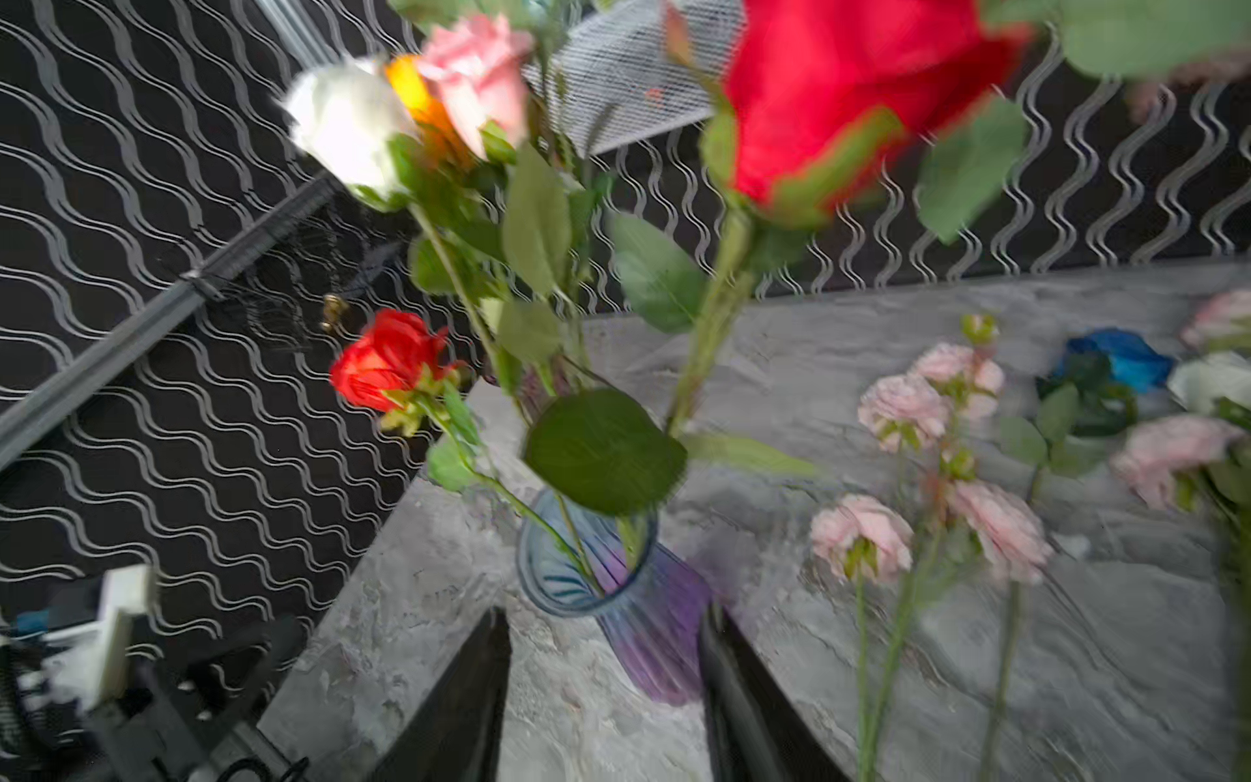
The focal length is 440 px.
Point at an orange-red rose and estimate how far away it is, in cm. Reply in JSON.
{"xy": [380, 365], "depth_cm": 28.1}
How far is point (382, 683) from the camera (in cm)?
53.0
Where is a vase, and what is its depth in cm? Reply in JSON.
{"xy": [649, 607], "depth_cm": 31.0}
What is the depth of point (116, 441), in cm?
50.5
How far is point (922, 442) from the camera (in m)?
0.450
